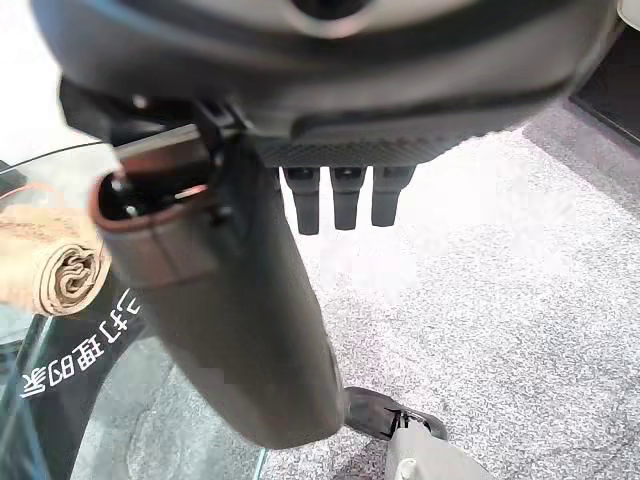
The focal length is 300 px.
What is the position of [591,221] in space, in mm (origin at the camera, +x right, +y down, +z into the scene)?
(567, -55, 632)

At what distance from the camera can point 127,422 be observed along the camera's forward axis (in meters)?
0.582

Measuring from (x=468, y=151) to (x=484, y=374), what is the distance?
1.549 feet

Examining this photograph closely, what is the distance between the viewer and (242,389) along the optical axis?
0.079 meters

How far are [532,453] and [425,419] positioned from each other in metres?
0.182

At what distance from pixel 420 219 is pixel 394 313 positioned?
0.683ft

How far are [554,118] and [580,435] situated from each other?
65.9cm

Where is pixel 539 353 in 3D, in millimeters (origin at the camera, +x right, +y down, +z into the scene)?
(408, 195, 562)

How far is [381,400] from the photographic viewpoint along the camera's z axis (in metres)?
0.516

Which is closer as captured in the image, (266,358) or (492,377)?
(266,358)

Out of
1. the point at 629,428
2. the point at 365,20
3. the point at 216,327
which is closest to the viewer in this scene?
the point at 365,20

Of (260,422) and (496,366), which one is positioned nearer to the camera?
(260,422)

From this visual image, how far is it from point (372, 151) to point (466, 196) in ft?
2.200

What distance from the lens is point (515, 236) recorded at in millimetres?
630

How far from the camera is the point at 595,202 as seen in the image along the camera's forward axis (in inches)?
25.35

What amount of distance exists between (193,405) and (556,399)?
2.188ft

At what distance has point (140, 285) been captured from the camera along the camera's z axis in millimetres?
60

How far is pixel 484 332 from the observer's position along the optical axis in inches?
22.87

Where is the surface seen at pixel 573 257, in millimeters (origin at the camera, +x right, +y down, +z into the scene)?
(512, 19, 611)

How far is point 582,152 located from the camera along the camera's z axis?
0.679 metres

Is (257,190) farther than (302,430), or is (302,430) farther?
(302,430)

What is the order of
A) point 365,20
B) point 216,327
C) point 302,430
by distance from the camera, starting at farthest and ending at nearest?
point 302,430, point 216,327, point 365,20

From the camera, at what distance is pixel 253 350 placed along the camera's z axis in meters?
0.074
